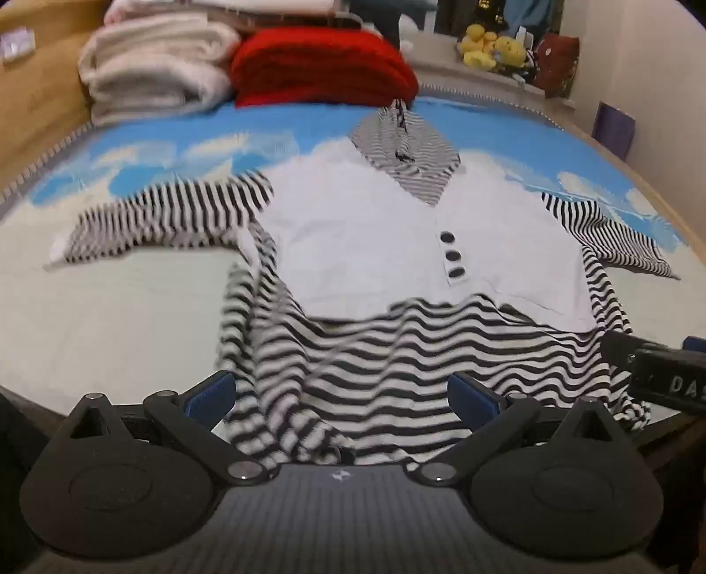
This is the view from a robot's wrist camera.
Relative to the camera, the spot at x=474, y=78 sits at a depth of 1176 millimeters.
The estimated depth of the spot at x=462, y=466 from the camera is 60 millimeters.
Seen from the camera, the spot at x=195, y=68 lies at a depth of 739 millimeters.
The spot at x=143, y=281 and the spot at x=474, y=78 sit about 1534 millimeters from each other.
The spot at x=242, y=537 lies at roughly 40 millimeters from the camera.
The distance between the lens and the spot at x=143, y=281 is 346 millimeters.
As the crow flies, the spot at x=462, y=466 to the spot at x=242, y=537 is 47 millimeters.
